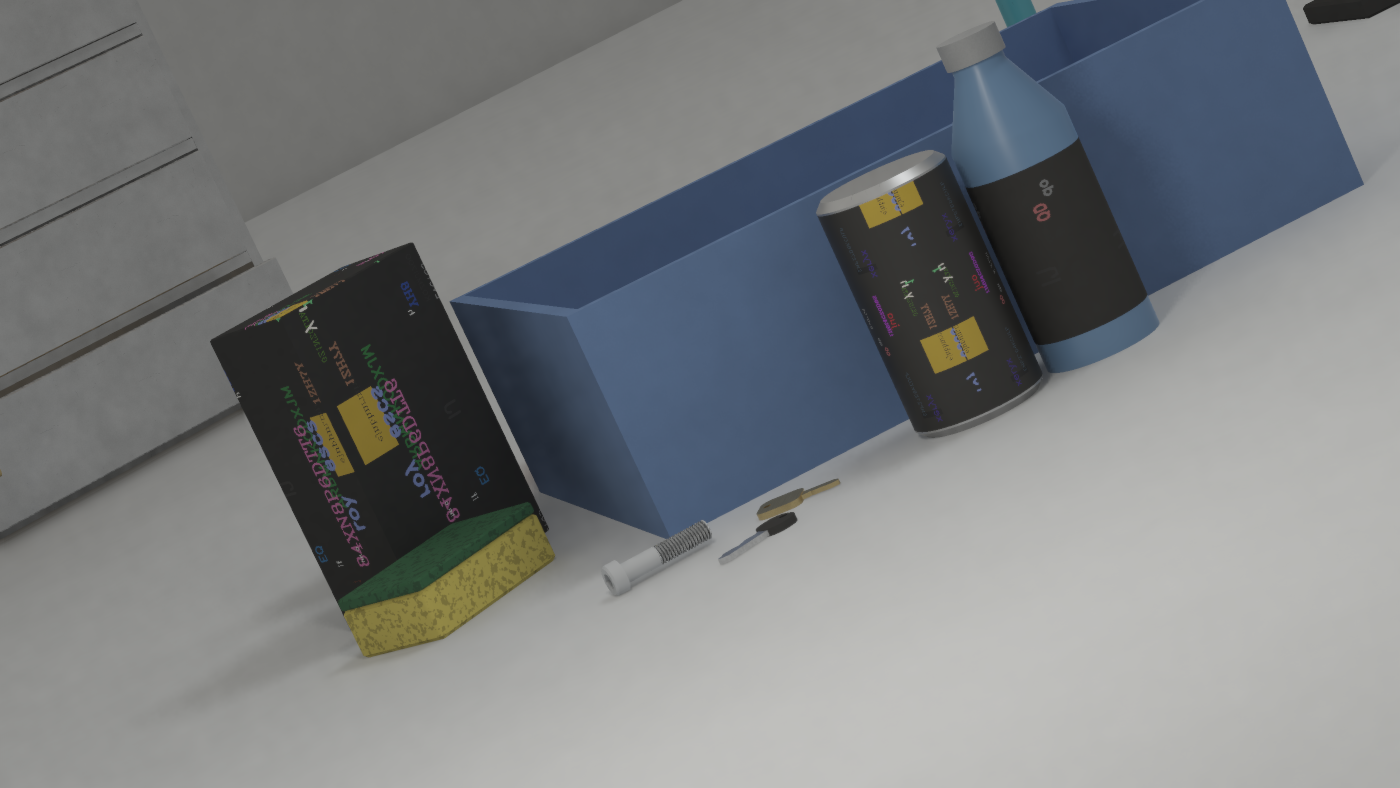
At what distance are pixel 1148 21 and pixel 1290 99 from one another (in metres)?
0.168

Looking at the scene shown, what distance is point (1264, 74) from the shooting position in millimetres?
1708

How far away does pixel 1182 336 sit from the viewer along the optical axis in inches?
61.92

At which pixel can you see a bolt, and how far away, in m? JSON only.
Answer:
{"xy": [653, 557], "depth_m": 1.579}

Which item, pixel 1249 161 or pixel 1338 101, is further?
pixel 1338 101

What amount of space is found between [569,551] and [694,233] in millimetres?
277

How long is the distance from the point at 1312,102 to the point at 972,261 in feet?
0.799

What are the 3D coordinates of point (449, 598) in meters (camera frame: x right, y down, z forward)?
(-0.122, 0.100, 1.665)

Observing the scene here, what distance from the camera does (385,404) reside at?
1.748m

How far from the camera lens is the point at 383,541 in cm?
173.4

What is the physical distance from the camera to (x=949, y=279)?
157.0cm

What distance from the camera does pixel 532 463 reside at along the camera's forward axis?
190.9 centimetres

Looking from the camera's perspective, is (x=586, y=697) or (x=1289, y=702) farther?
(x=586, y=697)

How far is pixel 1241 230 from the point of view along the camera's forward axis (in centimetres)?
170.9

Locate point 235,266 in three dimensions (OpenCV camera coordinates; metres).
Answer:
(-0.410, -0.113, 3.014)

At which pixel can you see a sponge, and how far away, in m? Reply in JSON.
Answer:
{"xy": [447, 580], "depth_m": 1.667}

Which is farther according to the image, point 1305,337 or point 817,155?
point 817,155

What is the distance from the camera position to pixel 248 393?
175.3cm

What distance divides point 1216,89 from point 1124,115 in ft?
0.166
